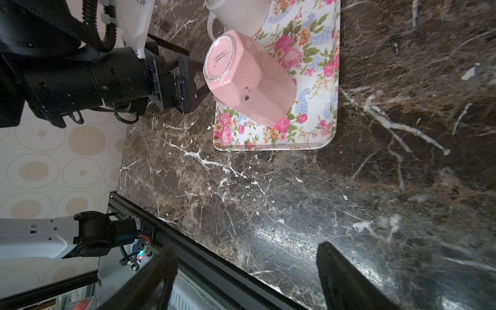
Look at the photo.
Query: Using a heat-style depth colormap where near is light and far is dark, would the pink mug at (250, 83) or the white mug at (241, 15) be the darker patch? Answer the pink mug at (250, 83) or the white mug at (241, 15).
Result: the white mug
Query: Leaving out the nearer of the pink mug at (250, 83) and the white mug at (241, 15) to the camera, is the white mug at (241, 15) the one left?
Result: yes
